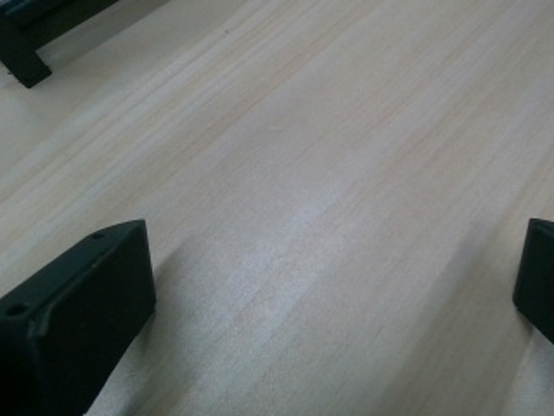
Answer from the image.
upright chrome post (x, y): No upright chrome post visible.
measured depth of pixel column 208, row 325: 13.0 cm.
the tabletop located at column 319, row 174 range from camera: 15.5 cm.
